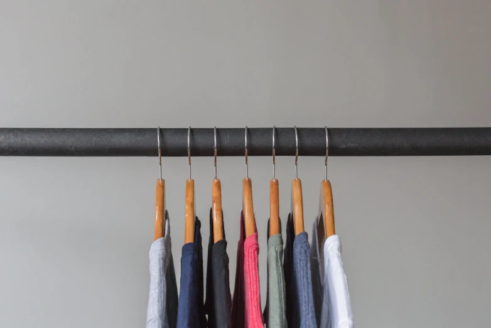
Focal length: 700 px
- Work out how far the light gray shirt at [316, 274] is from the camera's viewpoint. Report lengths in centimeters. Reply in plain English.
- The camera is separated from the light gray shirt at [316, 274] by 115.1 cm.
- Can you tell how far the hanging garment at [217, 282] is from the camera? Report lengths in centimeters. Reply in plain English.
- The camera's distance to the hanging garment at [217, 282] comes out to 102.1 cm.
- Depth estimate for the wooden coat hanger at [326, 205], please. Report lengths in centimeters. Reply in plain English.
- Relative to the camera, the wooden coat hanger at [326, 205] sits at a depth of 108.8 cm.
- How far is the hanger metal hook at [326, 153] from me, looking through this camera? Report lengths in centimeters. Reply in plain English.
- The camera sees the hanger metal hook at [326, 153] at a depth of 112.1 cm.
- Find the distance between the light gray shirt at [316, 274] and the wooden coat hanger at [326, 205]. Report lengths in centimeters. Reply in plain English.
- The real-world distance between the light gray shirt at [316, 274] and the wooden coat hanger at [326, 205] is approximately 13.3 cm.
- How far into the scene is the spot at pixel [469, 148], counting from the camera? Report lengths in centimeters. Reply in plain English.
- As far as I can tell, the spot at pixel [469, 148] is 112.2 cm from the camera.
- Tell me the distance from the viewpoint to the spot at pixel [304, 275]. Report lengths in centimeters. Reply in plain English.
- As far as I can tell, the spot at pixel [304, 275] is 103.4 cm from the camera.
